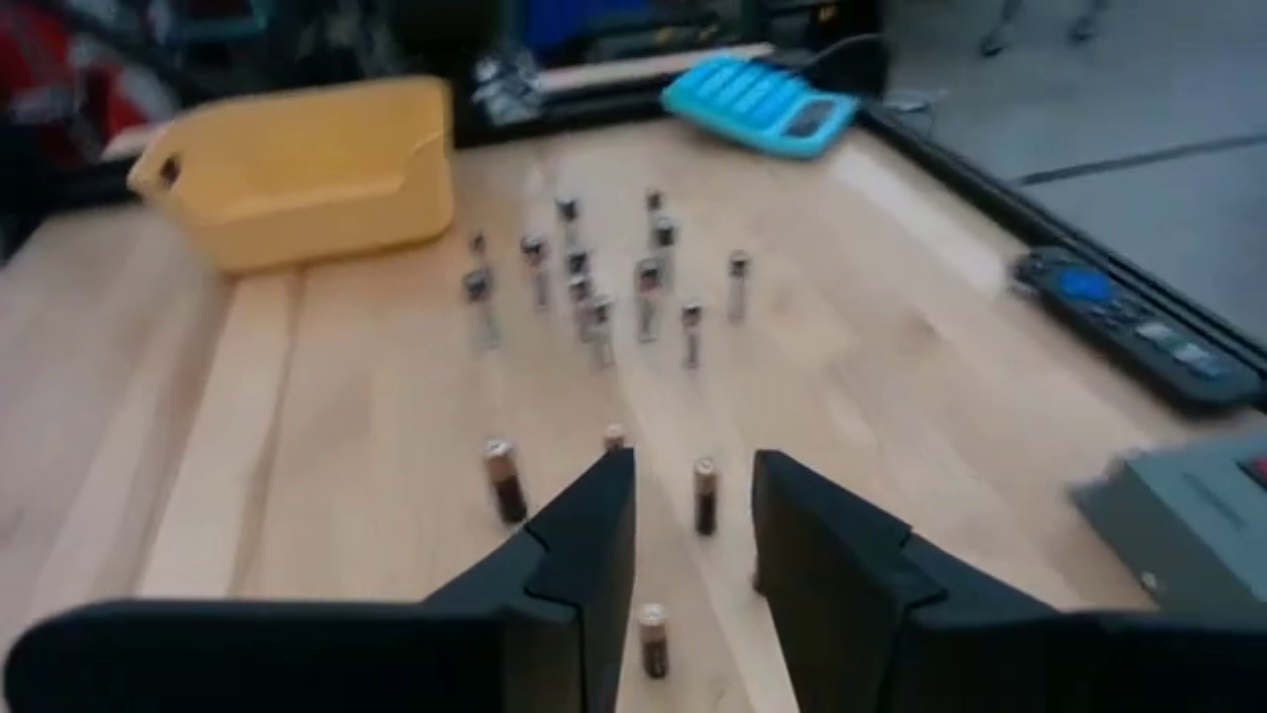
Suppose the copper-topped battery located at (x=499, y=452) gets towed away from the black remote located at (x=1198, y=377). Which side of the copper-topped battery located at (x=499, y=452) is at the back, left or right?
right
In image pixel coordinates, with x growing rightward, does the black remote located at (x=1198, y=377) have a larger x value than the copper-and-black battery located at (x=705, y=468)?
yes
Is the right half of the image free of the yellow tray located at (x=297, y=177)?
yes
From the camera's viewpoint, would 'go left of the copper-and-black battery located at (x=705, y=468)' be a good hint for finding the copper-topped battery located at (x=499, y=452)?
yes
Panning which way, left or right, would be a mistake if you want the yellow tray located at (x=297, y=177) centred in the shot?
right
